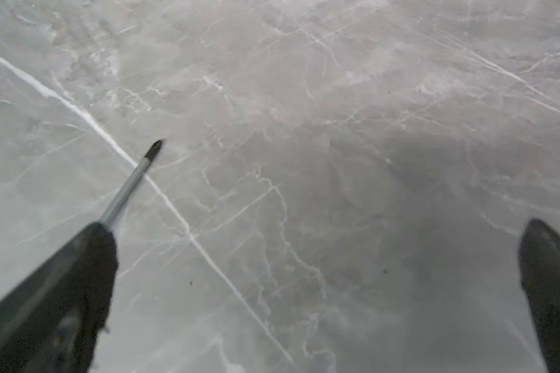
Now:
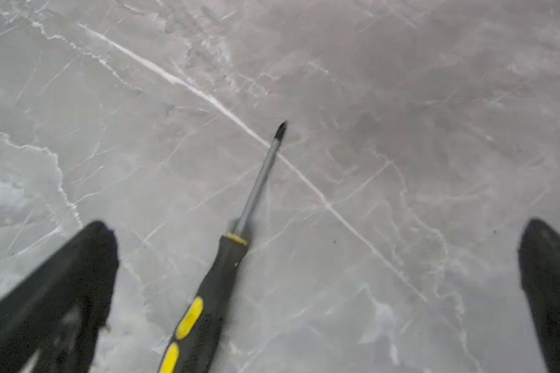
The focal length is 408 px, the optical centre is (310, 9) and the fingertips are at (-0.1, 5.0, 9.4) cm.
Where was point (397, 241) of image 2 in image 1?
[267, 282]
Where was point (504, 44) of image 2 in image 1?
[415, 64]
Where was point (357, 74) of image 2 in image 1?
[254, 91]
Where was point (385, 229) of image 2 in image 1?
[255, 266]
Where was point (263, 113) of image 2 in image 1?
[139, 130]
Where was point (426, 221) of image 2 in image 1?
[305, 257]
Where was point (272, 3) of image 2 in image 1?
[176, 18]
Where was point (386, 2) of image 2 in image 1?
[297, 20]
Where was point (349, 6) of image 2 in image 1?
[258, 23]
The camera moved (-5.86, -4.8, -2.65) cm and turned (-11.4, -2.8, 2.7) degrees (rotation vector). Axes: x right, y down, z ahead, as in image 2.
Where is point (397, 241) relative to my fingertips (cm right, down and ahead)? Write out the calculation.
Same point in image 1: (267, 282)
Lens distortion: small
With the camera's turn undone = (267, 282) rotated by (11.4, 2.8, -2.7) degrees = (300, 178)
Disparity in x = 300 − 397 = -97 px
Pixels from centre = 300 − 310 = -10 px
Depth = (focal length × move right − pixels from centre × move ahead) ÷ disparity = (408 × (-5.86) − (-10) × (-2.65)) ÷ (-97) = (-2390.88 − 26.5) ÷ (-97) = -2417.38 ÷ (-97) = 24.9 cm
Right of the camera ≈ 5.3 cm
Down from the camera ≈ 13.3 cm
Offset = (right, down, depth) − fingertips = (5.3, 13.3, 24.9) − (-0.1, 5.0, 9.4) = (5.4, 8.3, 15.5) cm
Between the fingers? no
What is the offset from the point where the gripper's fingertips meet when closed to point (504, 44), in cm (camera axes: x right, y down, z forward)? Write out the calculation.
Same point in image 1: (415, 64)
Lens distortion: small
With the camera's turn undone = (415, 64) rotated by (11.4, 2.8, -2.7) degrees = (437, -23)
Disparity in x = 437 − 504 = -67 px
Pixels from centre = 437 − 310 = 127 px
Depth = (focal length × move right − pixels from centre × move ahead) ÷ disparity = (408 × (-5.86) − 127 × (-2.65)) ÷ (-67) = (-2390.88 − (-336.55)) ÷ (-67) = -2054.33 ÷ (-67) = 30.7 cm
Right of the camera = (x − centre x) × depth ÷ focal length = (504 − 310) × 30.7 ÷ 408 = 14.6 cm
Down from the camera = (y − centre y) × depth ÷ focal length = (44 − 9) × 30.7 ÷ 408 = 2.6 cm
Offset = (right, down, depth) − fingertips = (14.6, 2.6, 30.7) − (-0.1, 5.0, 9.4) = (14.7, -2.4, 21.3) cm
Between the fingers? no
